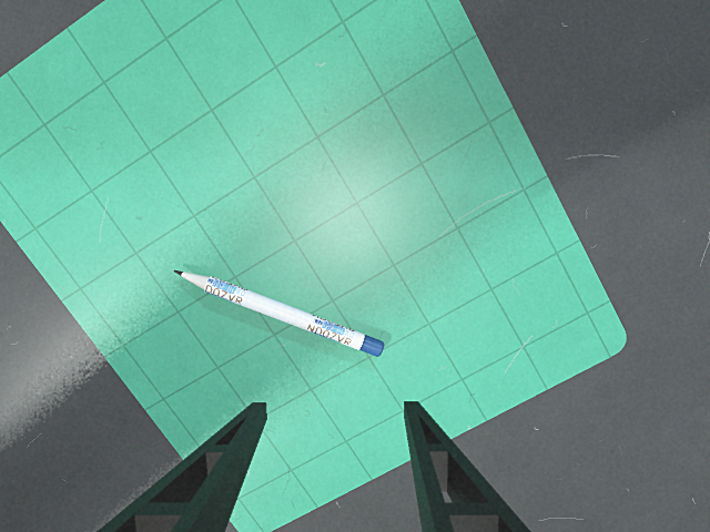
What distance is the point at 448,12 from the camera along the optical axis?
198 mm

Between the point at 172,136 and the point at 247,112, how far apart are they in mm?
43

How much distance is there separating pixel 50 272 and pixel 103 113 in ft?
0.311

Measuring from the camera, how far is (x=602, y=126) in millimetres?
208

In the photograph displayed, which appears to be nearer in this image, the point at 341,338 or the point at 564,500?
the point at 341,338

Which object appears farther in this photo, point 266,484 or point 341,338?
point 266,484

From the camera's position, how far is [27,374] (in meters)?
0.240

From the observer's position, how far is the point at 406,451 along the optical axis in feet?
0.807

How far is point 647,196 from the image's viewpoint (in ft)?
0.703

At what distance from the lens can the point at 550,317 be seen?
228 mm

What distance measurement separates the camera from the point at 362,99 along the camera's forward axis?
8.14 inches

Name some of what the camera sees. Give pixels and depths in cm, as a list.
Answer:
- pen (285,313): 22.0 cm

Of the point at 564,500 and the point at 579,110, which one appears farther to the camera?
the point at 564,500

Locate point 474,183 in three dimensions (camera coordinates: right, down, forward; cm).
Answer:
(6.4, -4.4, 21.4)

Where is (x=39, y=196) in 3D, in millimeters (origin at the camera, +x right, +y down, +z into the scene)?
(-173, -38, 219)

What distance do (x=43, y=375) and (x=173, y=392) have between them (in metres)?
0.079

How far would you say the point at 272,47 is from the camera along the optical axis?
203 mm

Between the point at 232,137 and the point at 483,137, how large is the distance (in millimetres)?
132
